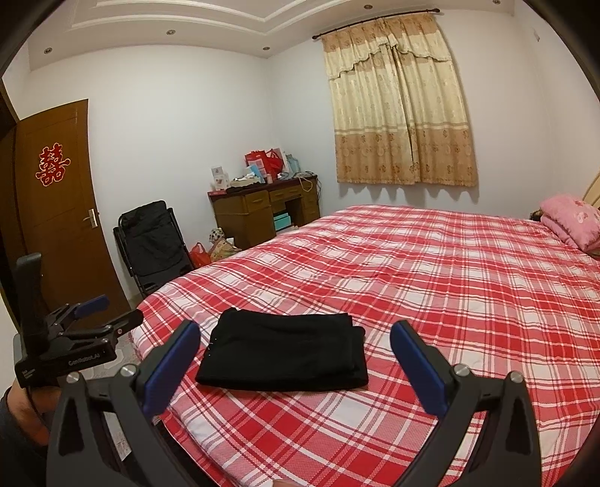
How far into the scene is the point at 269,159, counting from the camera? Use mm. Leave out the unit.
2478
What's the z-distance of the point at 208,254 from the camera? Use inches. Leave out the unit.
84.8
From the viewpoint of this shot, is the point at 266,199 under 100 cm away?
Nope
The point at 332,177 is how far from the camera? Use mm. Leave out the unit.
2573
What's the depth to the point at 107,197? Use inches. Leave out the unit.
58.2
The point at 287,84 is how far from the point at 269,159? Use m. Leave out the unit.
1.161
